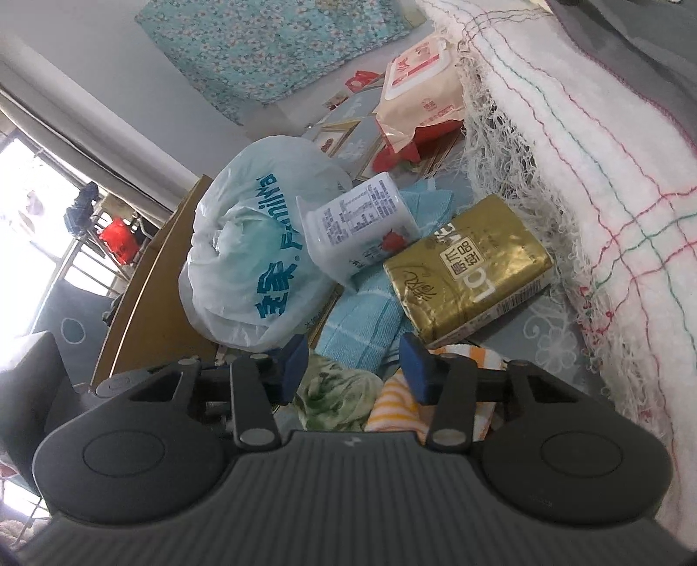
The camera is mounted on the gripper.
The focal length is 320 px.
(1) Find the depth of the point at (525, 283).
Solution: Roughly 5.2 in.
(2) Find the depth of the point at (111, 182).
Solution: Roughly 52.7 in.
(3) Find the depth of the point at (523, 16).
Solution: Roughly 8.4 in.
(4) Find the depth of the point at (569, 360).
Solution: Roughly 4.5 in.
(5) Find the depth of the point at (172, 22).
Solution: Roughly 48.5 in.
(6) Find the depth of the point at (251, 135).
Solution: Roughly 73.4 in.
